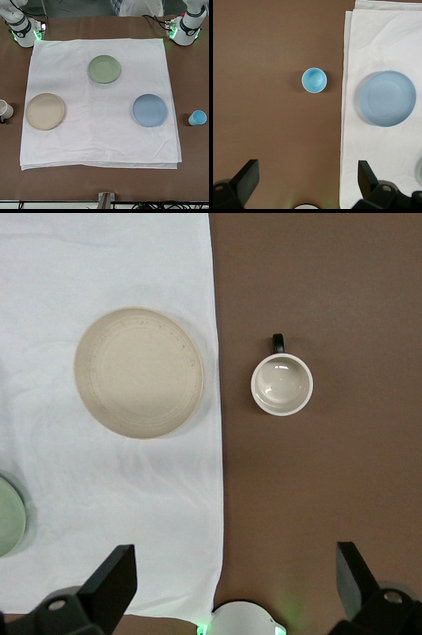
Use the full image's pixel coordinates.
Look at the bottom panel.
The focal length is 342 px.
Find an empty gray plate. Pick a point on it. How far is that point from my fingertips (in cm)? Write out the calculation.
Where the fingertips would meet: pixel (236, 549), depth ≈ 16.4 cm
Empty gray plate: pixel (140, 371), depth ≈ 60.0 cm
Ahead = object depth - fingertip depth = 60.0 - 16.4 = 43.6 cm
Right of the fingertips ≈ -19.9 cm
Down from the fingertips ≈ -15.5 cm
Distance = √(ahead² + right² + down²) = √(43.6² + (-19.9)² + (-15.5)²) = 50.4 cm
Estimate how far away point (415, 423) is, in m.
0.61
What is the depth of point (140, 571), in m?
0.69
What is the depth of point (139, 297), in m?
0.58
